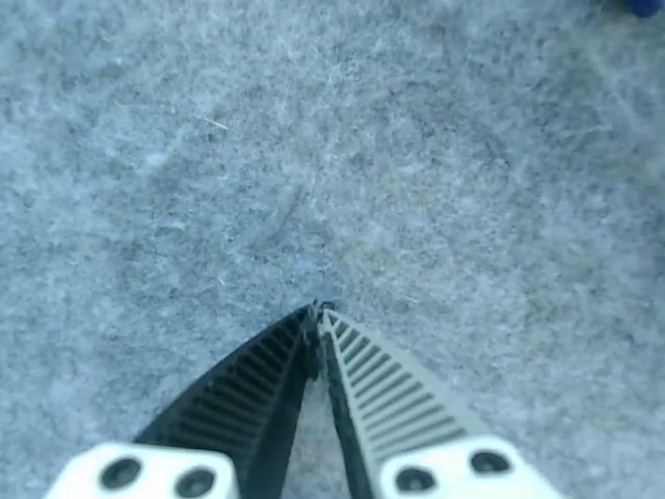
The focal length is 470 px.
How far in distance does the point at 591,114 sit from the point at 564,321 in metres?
0.051

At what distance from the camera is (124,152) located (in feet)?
0.386

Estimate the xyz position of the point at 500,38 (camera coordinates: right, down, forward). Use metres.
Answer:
(0.040, -0.047, 0.113)

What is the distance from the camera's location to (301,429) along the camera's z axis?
0.122 metres

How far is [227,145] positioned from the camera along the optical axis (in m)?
0.116

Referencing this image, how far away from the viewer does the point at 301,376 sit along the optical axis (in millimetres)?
111

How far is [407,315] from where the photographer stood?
11.8 centimetres

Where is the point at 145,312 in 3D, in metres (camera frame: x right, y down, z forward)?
(-0.049, 0.020, 0.123)

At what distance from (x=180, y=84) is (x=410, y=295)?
0.077 m

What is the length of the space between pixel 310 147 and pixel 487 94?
45 millimetres

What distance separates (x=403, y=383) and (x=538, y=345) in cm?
4.7

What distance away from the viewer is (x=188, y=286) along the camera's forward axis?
0.121 meters

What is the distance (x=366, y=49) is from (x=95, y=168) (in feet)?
0.242

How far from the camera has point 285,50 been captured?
0.113 m

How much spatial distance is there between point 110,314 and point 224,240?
0.037 metres

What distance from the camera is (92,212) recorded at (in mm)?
120

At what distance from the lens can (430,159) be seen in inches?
4.51

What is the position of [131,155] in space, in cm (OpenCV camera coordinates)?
(-5.1, -2.0, 11.8)
